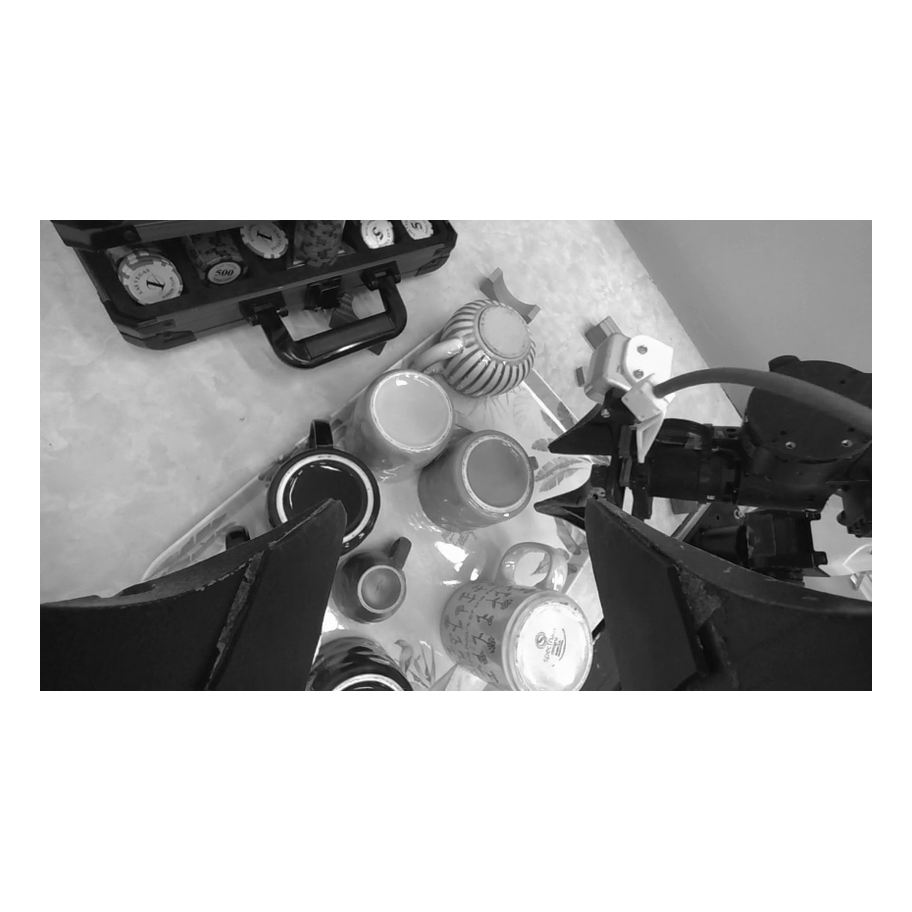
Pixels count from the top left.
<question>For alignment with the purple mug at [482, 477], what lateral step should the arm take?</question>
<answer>0.7 in to the right</answer>
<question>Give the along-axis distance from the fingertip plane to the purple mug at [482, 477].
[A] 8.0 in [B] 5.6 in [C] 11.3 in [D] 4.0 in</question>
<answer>B</answer>
